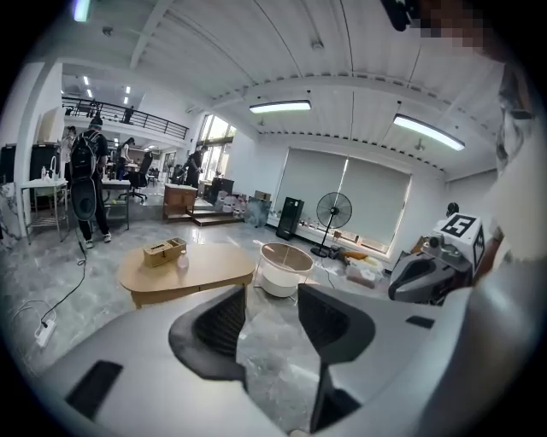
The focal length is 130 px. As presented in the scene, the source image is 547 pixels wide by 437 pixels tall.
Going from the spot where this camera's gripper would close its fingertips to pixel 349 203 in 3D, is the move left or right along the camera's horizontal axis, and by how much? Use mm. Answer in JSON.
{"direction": "right", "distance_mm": 1626}

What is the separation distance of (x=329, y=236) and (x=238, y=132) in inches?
203.45

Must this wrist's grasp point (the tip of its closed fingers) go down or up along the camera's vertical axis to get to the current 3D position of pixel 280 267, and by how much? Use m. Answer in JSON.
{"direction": "down", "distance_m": 0.396}

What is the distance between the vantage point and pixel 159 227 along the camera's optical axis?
2029mm

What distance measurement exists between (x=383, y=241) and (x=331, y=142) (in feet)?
9.922

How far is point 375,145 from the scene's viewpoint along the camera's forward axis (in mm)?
2473

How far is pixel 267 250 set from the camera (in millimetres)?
1552

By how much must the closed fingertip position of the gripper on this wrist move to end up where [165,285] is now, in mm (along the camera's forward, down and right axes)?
(457, 333, -625)

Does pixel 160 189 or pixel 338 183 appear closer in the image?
pixel 338 183

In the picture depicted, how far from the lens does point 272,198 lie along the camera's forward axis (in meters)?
4.158

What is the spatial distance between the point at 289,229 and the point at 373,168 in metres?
2.825

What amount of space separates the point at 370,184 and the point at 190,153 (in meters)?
8.954

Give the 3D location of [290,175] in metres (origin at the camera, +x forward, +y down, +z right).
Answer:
(3.903, -1.366, 0.558)

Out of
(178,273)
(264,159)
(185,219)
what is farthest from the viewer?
(264,159)

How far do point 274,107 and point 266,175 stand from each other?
2395 millimetres

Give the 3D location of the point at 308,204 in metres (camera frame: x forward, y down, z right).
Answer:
(3.682, -0.422, 1.073)

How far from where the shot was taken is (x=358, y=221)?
309.8 cm

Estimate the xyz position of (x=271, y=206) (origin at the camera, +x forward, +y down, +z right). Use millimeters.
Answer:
(4203, -387, -34)

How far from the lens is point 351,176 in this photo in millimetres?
3107

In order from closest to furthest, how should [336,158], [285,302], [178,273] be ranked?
[178,273]
[285,302]
[336,158]

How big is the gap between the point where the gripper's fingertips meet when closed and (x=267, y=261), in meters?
1.173

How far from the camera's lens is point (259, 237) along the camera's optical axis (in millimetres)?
3037

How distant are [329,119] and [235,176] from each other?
3684 mm

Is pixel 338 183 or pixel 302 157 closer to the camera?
pixel 338 183

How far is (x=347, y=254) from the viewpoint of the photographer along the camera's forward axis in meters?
2.656

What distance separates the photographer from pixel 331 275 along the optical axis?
2075 mm
